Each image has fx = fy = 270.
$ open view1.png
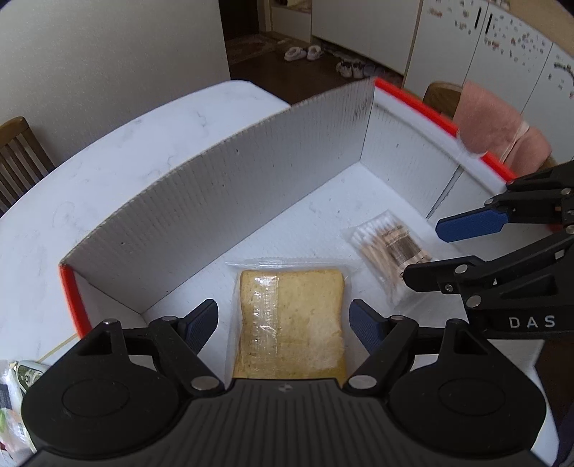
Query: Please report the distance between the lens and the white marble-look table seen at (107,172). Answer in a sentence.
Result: The white marble-look table seen at (107,172) sits about 29.9 cm away.
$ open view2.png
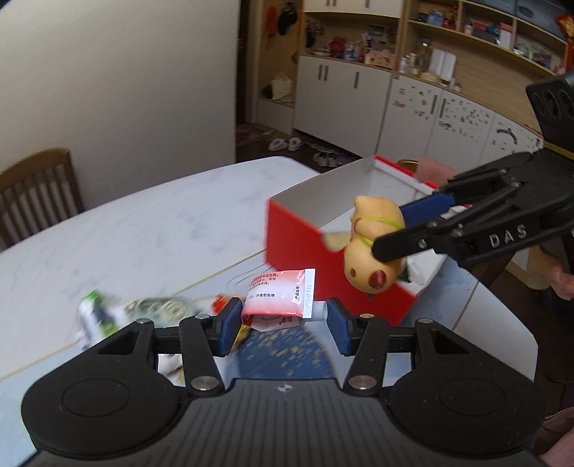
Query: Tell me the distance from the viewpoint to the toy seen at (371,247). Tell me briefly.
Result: Roughly 17.5 cm.
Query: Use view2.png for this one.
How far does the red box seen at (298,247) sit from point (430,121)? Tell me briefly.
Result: Close to 182.9 cm.
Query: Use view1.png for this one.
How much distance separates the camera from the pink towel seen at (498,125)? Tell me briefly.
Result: About 32.5 cm.
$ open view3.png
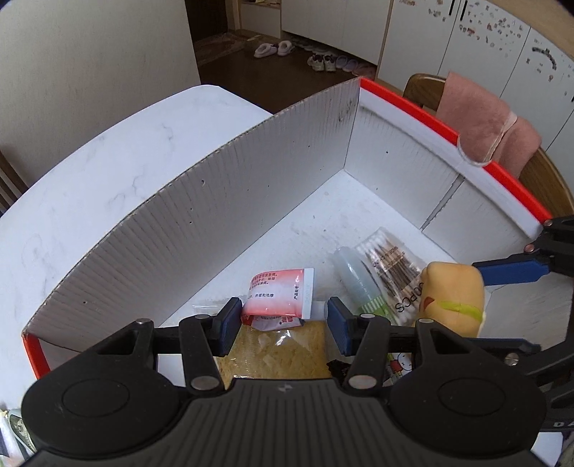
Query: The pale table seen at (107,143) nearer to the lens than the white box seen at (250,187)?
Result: No
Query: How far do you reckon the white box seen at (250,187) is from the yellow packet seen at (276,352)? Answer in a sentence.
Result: My estimate is 10.7 cm.
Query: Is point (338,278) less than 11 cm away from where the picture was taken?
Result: No
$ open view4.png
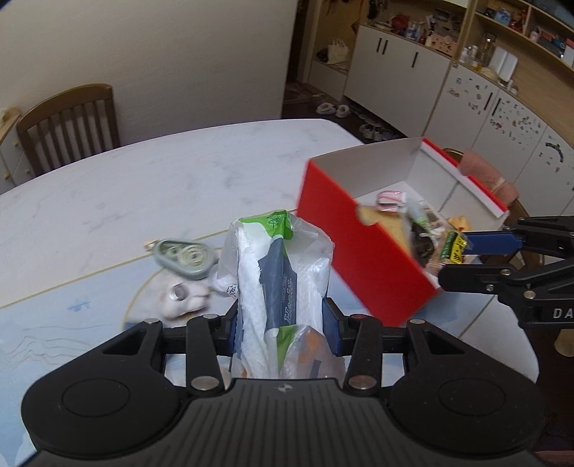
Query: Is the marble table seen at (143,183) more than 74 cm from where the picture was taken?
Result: No
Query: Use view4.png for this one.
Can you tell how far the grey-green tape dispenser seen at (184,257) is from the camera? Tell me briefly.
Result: Somewhere near 31.1 cm.
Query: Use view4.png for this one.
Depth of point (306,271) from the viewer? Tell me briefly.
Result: Roughly 14.3 cm from the viewpoint.
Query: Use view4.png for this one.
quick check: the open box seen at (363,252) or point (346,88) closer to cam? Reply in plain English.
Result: The open box seen at (363,252), by the look of it.
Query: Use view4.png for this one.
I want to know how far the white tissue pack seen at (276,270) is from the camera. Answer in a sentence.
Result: That's 11.9 cm.
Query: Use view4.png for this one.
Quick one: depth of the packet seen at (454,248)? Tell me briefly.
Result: 16.0 cm from the camera.
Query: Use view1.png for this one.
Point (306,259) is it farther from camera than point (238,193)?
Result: Yes
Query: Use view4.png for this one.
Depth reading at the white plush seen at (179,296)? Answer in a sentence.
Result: It's 26.3 cm away.
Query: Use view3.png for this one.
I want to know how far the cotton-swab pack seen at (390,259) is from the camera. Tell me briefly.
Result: 19.2 cm or so.
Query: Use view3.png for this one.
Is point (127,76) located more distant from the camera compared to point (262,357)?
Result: Yes
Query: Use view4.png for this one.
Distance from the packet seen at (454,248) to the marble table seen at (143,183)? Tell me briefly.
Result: Just about 44.3 cm.
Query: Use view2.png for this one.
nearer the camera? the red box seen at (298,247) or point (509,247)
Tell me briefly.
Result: Closer: point (509,247)
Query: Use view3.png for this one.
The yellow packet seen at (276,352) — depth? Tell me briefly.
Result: 16.1 cm or so.
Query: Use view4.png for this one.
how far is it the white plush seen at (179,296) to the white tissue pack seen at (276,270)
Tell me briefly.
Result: Roughly 18.5 cm.
